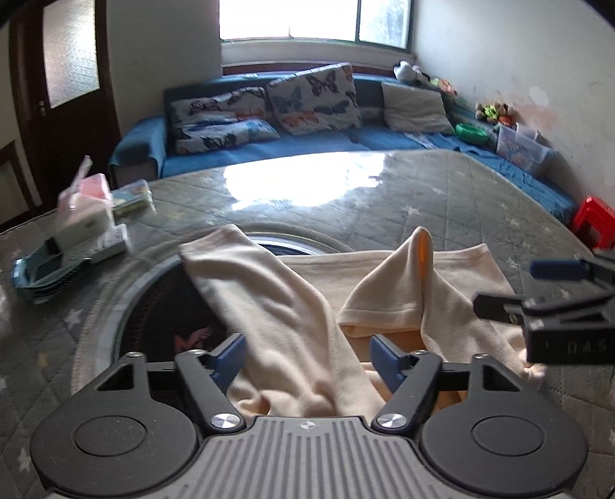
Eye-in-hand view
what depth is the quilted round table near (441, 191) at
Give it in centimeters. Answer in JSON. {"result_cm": 43.6}
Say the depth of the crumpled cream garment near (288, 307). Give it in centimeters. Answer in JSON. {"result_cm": 24.9}
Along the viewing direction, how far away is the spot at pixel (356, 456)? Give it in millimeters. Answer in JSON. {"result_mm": 48}
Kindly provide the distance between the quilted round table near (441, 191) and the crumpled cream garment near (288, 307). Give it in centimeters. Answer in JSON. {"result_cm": 34.8}
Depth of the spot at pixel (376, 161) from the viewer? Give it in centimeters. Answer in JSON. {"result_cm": 51.3}
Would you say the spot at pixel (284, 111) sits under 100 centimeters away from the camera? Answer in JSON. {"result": false}
